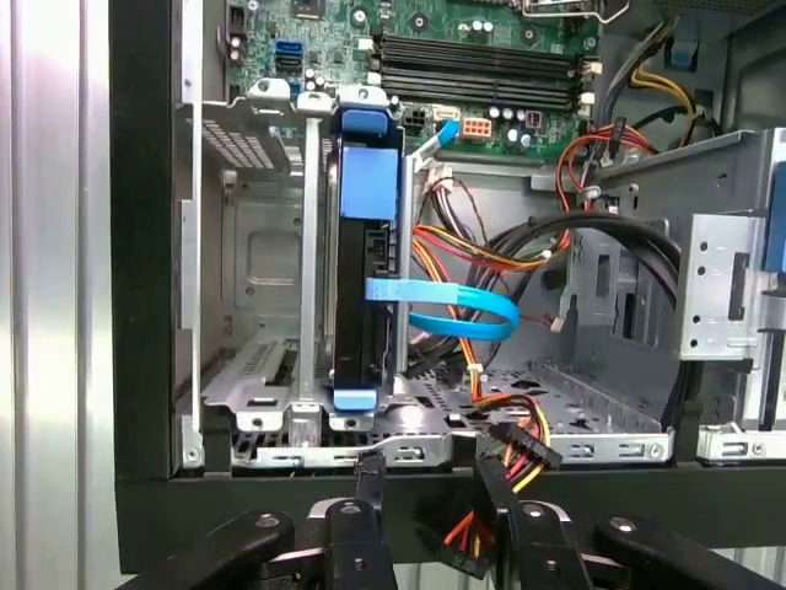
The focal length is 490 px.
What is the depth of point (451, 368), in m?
0.298
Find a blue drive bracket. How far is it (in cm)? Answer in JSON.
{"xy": [776, 226], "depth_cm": 19.8}
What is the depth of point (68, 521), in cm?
33.2
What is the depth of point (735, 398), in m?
0.215
